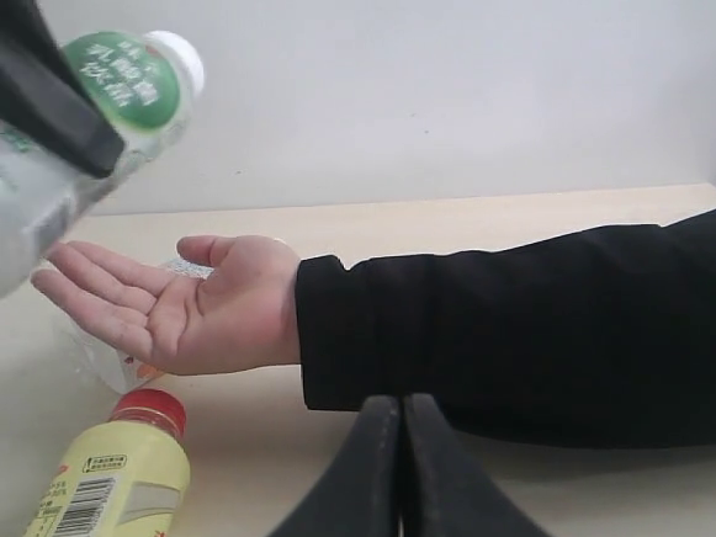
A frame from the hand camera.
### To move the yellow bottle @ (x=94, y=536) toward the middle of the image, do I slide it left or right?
Right.

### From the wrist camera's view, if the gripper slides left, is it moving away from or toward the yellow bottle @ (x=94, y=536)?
Toward.

